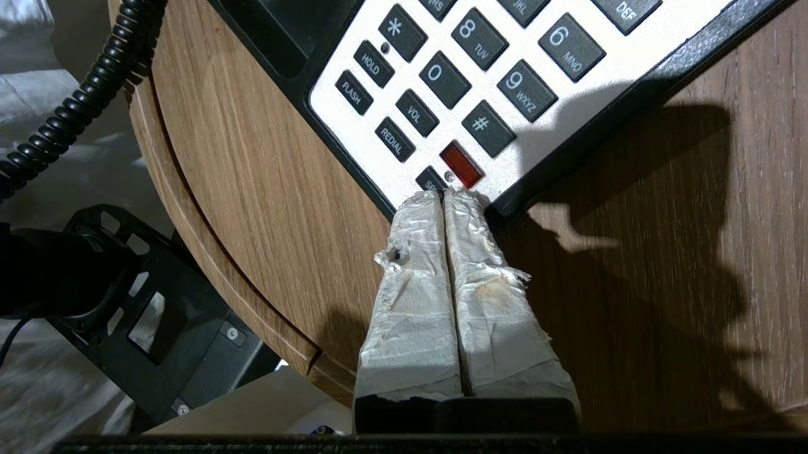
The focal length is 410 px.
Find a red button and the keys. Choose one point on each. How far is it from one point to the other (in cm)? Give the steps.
Red button: pixel (462, 165), depth ~ 12.8 cm
Keys: pixel (480, 40), depth ~ 11.3 cm
Difference in the image plane ~ 3.3 cm
Depth difference = 12.8 - 11.3 = 1.5 cm
Distance = sqrt(difference in the image plane**2 + depth difference**2) = sqrt(3.3**2 + 1.5**2) = 3.6 cm
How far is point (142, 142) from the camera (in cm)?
23.3
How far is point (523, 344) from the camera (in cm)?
7.7
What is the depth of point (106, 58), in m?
0.209
